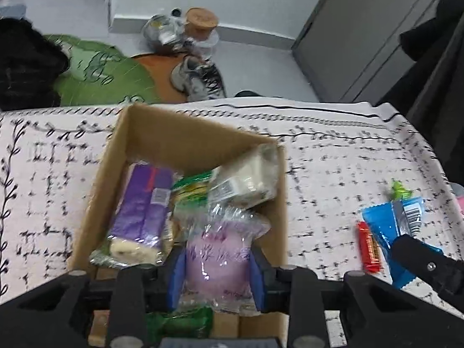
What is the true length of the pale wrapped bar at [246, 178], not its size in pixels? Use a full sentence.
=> The maximum extent of the pale wrapped bar at [246, 178] is roughly 6.9 cm.
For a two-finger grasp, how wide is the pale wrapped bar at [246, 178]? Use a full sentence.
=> The estimated width of the pale wrapped bar at [246, 178] is 4.6 cm.
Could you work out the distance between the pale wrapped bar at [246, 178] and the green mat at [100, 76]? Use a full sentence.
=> The green mat at [100, 76] lies at a distance from the pale wrapped bar at [246, 178] of about 92.6 cm.
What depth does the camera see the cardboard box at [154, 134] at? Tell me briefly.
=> The depth of the cardboard box at [154, 134] is 29.4 cm.
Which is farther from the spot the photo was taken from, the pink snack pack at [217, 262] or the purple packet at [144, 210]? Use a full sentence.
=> Comparing the purple packet at [144, 210] and the pink snack pack at [217, 262], the more distant object is the purple packet.
